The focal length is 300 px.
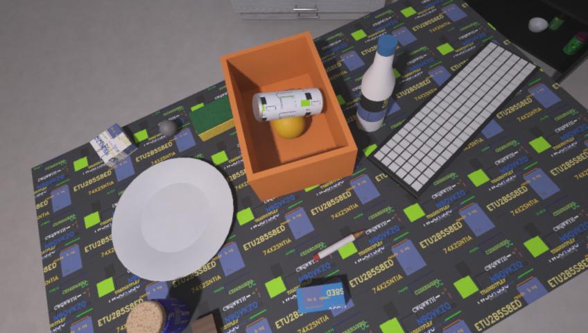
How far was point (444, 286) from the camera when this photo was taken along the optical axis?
0.534 metres

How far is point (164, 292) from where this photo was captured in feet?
1.900

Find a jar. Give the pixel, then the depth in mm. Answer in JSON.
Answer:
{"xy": [158, 316], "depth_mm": 467}

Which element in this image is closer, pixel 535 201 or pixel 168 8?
pixel 535 201

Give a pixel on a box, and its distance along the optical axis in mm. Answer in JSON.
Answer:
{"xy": [320, 297], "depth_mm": 517}

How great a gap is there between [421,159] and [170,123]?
560 mm

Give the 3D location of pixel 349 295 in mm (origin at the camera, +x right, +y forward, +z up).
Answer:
(101, 545, -233)

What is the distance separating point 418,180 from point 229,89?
1.376 ft

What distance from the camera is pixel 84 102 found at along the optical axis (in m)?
1.784

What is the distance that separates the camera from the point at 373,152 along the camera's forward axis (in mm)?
636

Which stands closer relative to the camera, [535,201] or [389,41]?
[389,41]

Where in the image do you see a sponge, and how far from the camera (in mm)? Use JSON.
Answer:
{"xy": [213, 118], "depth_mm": 682}

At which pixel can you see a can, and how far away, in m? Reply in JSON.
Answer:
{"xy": [287, 104], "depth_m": 0.565}

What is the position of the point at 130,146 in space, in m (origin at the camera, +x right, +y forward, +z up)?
(-0.378, 0.696, 0.047)

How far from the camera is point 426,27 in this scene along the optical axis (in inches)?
30.46

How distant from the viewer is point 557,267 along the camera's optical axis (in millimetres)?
529

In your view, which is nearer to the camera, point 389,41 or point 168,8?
point 389,41

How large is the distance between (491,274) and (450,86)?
39.9cm

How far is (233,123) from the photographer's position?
701 millimetres

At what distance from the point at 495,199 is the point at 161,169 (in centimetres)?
69.5

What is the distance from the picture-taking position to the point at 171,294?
1.891ft
